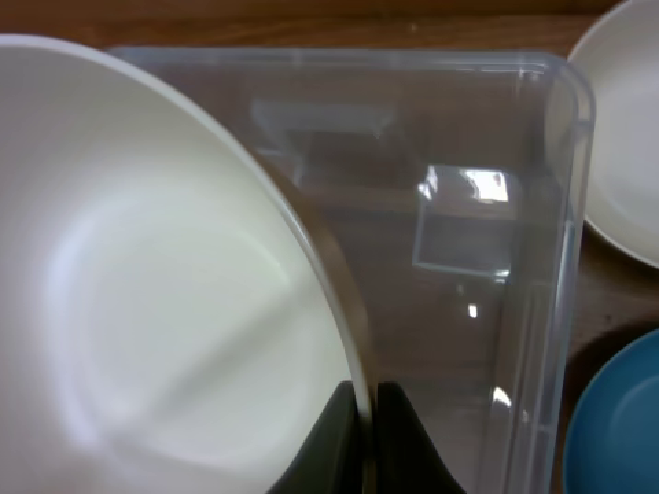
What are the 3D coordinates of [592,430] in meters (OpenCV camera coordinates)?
(0.167, 0.117, 0.269)

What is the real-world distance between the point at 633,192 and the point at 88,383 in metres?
0.32

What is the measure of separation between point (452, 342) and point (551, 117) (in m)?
0.17

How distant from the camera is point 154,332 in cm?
16.9

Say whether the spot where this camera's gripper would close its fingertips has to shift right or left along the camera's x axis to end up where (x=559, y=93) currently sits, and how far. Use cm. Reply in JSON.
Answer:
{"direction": "right", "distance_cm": 9.1}

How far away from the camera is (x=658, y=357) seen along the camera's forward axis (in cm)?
26.1

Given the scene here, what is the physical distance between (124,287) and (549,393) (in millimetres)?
169

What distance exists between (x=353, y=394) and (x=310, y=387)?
0.07m

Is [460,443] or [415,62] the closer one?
[415,62]

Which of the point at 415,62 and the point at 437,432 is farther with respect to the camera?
the point at 437,432

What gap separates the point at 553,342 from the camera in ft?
0.56

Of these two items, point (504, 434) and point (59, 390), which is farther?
point (504, 434)

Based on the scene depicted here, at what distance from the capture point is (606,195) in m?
0.28

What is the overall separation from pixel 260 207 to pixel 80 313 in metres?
0.09

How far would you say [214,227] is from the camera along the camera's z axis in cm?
15.9

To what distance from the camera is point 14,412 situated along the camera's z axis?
16.6 cm

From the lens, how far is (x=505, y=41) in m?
0.32

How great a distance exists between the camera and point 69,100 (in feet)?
0.45

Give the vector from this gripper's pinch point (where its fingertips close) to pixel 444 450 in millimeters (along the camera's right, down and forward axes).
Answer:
(72, 106, 206)

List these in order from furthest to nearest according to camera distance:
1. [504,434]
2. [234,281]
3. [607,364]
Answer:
[504,434]
[607,364]
[234,281]

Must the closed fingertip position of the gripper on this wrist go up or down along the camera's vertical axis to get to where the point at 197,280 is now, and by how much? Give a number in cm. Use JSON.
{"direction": "up", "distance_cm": 2.3}

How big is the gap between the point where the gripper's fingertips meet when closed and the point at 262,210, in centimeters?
7.7

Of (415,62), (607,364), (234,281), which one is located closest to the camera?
(234,281)

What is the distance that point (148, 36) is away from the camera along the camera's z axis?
44.0cm

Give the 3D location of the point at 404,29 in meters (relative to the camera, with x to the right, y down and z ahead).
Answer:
(0.060, -0.173, 0.348)

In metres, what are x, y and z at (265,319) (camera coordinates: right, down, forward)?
(-0.022, 0.025, 0.158)

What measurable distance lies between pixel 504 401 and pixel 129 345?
0.23m
